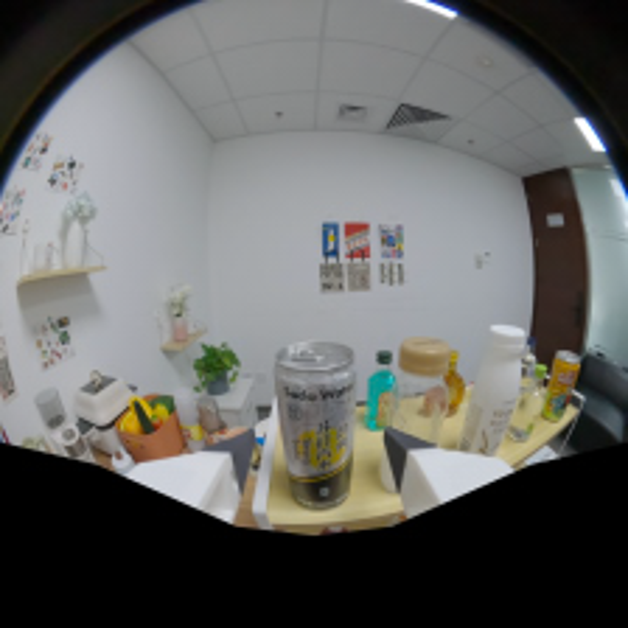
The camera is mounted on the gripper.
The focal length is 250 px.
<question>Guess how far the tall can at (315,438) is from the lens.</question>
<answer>around 14.2 centimeters</answer>
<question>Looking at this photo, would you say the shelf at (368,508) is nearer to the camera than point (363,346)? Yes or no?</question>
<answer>yes</answer>
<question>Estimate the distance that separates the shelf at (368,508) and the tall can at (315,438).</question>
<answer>around 10.4 centimeters</answer>
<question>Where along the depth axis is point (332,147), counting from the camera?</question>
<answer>around 174.8 centimeters</answer>
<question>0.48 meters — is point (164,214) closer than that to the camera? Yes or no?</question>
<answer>no</answer>
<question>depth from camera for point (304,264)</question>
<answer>around 192.5 centimeters</answer>
